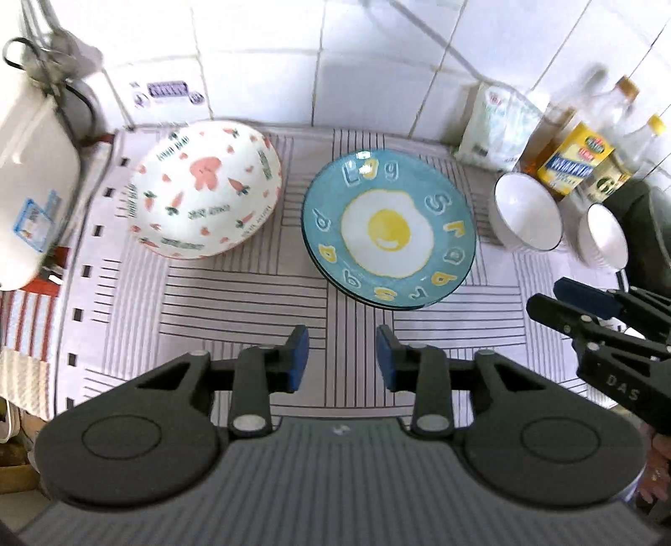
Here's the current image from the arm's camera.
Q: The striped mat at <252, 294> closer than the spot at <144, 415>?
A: No
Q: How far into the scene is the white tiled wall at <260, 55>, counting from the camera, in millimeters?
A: The white tiled wall at <260, 55> sits about 314 millimeters away.
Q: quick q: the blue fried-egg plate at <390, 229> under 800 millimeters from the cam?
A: Yes
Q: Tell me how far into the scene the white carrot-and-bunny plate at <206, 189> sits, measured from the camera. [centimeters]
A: Around 36.6 centimeters.
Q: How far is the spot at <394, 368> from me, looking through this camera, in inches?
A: Close to 3.8 inches.
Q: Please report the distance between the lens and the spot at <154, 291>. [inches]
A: I'd say 12.3 inches.
